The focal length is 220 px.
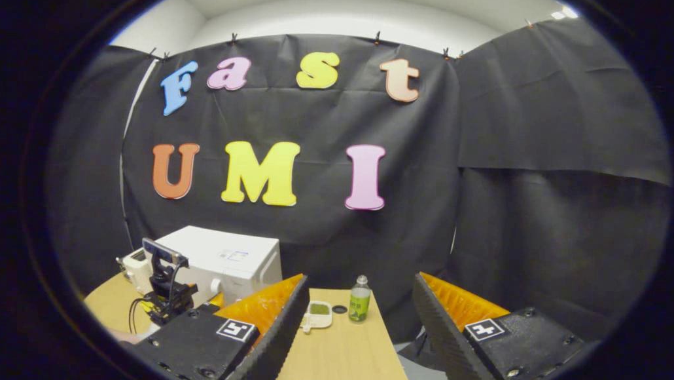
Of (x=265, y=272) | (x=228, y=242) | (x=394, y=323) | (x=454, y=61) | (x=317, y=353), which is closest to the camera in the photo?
(x=317, y=353)

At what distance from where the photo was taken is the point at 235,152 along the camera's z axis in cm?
87.0

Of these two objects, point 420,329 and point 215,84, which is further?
point 420,329

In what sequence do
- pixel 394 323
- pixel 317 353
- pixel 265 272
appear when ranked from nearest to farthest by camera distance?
pixel 317 353
pixel 265 272
pixel 394 323

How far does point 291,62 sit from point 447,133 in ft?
2.756

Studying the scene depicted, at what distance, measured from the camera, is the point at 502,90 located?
517 millimetres

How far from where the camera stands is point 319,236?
2.913 ft

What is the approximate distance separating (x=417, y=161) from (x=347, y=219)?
1.382ft

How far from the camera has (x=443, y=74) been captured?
80.2 cm

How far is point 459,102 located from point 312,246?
1030 millimetres

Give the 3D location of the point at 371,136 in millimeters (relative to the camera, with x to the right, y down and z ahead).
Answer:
(145, -262, 869)

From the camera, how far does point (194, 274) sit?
442mm

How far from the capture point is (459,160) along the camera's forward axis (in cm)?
83.7

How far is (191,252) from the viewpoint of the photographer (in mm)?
521

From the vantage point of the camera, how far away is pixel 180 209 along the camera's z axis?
33.60 inches

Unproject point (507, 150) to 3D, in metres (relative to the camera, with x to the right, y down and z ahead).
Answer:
(0.587, -0.165, 0.540)

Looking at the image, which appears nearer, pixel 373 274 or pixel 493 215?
pixel 493 215

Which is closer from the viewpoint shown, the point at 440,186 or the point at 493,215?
the point at 493,215

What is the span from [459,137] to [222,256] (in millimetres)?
1078

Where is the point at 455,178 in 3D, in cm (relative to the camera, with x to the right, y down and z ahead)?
(53.4, -6.3, 84.5)

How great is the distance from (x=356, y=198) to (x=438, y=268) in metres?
0.572

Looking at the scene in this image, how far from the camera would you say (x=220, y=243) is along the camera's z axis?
25.72 inches

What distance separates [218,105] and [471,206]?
4.174 feet
